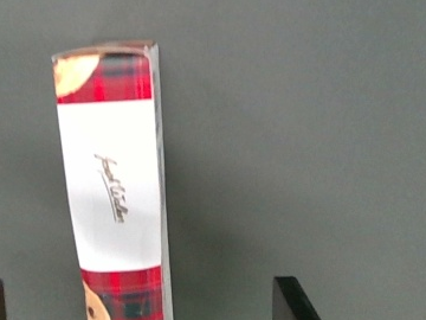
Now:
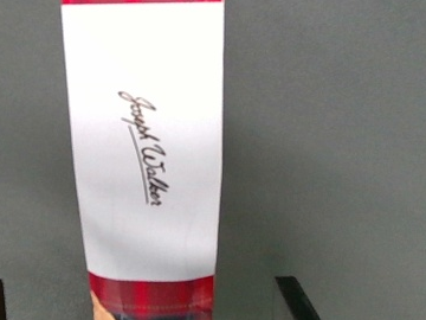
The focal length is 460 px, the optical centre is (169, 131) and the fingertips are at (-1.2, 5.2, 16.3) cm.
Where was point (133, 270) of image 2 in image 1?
[109, 264]
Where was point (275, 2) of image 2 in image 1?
[203, 76]
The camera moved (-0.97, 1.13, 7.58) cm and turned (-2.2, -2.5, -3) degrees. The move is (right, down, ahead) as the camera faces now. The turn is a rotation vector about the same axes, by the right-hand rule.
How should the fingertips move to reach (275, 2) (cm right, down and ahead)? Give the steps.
In image 1: (203, 76)
Lens distortion: small
Corrected for the turn = (203, 76) rotated by (2.2, 2.5, 3) degrees = (227, 60)
Shift in y = 60 - 2 = 58 px
Pixels from centre = 60 - 131 = -71 px
Depth = (focal length × move down - pixels from centre × move ahead) / shift = (460 × 1.13 - (-71) × 7.58) / 58 = (519.8 - (-538.18)) / 58 = 1057.98 / 58 = 18.2 cm
Right of the camera = (x - centre x) × depth / focal length = (275 - 169) × 18.2 / 460 = 4.2 cm
Down from the camera = (y - centre y) × depth / focal length = (2 - 131) × 18.2 / 460 = -5.1 cm
From the fingertips = (right, down, depth) - fingertips = (4.2, -5.1, 18.2) - (-1.2, 5.2, 16.3) = (5.4, -10.3, 1.9) cm
Would closing now pinch that exact spot? no
